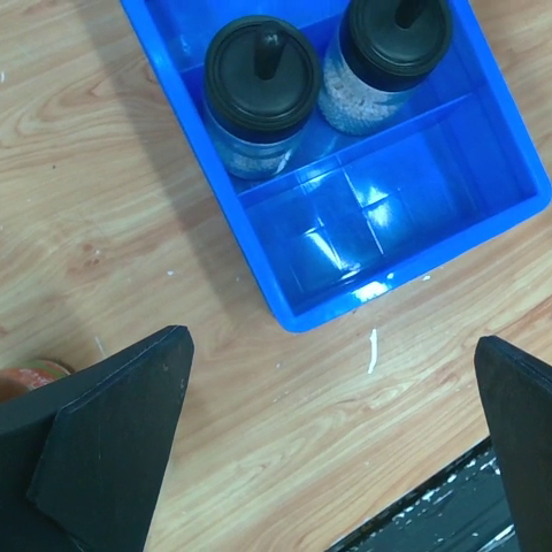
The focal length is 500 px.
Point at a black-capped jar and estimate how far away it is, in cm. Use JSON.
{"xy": [261, 58], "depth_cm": 23.1}
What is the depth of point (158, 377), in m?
0.124
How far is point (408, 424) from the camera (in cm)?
38.8
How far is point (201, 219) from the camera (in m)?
0.361
